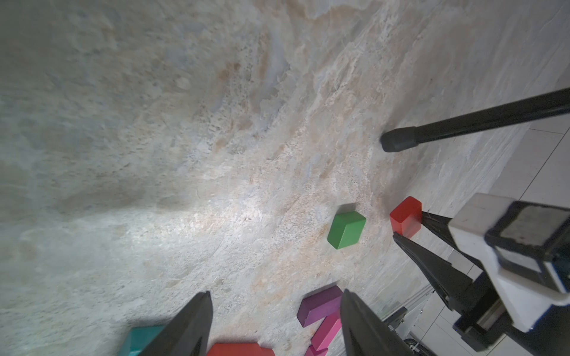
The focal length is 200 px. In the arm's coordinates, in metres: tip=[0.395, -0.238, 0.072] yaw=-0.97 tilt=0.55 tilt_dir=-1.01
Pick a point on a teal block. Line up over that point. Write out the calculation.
Teal block: at (141, 335)
Where the gripper would land: (234, 228)
Gap right in the image ≈ -0.070 m
Gap up in the image ≈ -0.050 m
Image right, in the arm's axes = (cos(yaw), sin(yaw)) = (cos(-0.97), sin(-0.97)) = (0.565, -0.825)
Image up, in the arm's axes = (-sin(yaw), cos(yaw)) = (0.825, 0.565)
Move = gap right · image right + gap up · image up = -0.070 · (0.565, -0.825) + (-0.050) · (0.825, 0.565) = (-0.081, 0.030) m
New position = tip + move = (0.395, -0.238) + (-0.081, 0.030) = (0.314, -0.208) m
Distance to move = √((-0.081)² + 0.030²) = 0.086 m
Lined up to begin with (within 0.02 m)? 0.086 ≥ 0.02, so no
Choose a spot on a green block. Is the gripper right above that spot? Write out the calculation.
Green block: at (349, 223)
Where the gripper would land: (234, 228)
Gap right in the image ≈ 0.103 m
Gap up in the image ≈ -0.027 m, ignoring height (the point only appears above the landing spot because of the viewpoint)
Image right, in the arm's axes = (cos(yaw), sin(yaw)) = (cos(-0.97), sin(-0.97)) = (0.565, -0.825)
Image up, in the arm's axes = (-sin(yaw), cos(yaw)) = (0.825, 0.565)
Move = gap right · image right + gap up · image up = 0.103 · (0.565, -0.825) + (-0.027) · (0.825, 0.565) = (0.036, -0.100) m
New position = tip + move = (0.395, -0.238) + (0.036, -0.100) = (0.431, -0.338) m
Distance to move = √(0.036² + (-0.100)²) = 0.106 m
Lined up (within 0.02 m)? 0.106 ≥ 0.02, so no
